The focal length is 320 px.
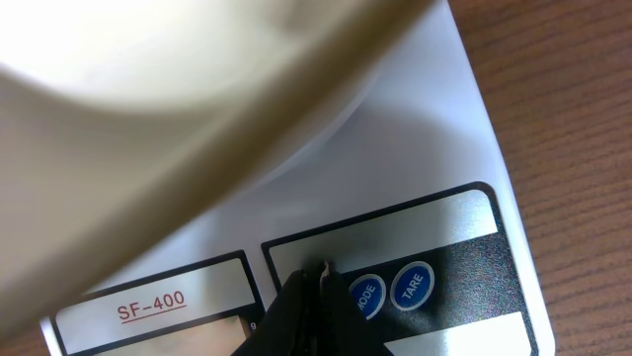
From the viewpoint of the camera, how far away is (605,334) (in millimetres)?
101

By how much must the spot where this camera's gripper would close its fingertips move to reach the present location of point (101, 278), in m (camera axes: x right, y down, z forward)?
(-0.066, -0.003, 0.003)

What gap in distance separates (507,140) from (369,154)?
0.173 feet

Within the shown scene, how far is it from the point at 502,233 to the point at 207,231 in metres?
0.084

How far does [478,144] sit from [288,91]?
0.181 feet

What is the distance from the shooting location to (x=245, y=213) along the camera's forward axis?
93 millimetres

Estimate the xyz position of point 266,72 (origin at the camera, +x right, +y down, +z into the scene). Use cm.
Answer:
(-1.5, -3.1, 9.3)

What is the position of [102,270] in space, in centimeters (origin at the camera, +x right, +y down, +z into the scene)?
(-6.6, 2.8, 9.7)

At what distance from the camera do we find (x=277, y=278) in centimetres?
9.5

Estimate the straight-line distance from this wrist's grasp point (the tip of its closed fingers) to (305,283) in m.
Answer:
0.007

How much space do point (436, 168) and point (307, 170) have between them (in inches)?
1.42

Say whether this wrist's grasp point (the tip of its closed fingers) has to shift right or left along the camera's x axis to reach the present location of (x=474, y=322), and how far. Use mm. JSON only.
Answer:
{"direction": "right", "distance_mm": 46}

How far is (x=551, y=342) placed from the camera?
9.0 cm

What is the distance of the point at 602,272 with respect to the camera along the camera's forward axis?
102 mm

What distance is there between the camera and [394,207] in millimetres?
90

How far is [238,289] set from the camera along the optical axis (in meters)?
0.097

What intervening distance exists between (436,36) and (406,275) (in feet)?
0.220

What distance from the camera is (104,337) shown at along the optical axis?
0.101 meters

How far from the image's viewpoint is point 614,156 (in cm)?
10.3

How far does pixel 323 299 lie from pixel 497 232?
5.2 cm

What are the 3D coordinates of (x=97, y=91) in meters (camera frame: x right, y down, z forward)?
(-0.065, -0.026, 0.094)
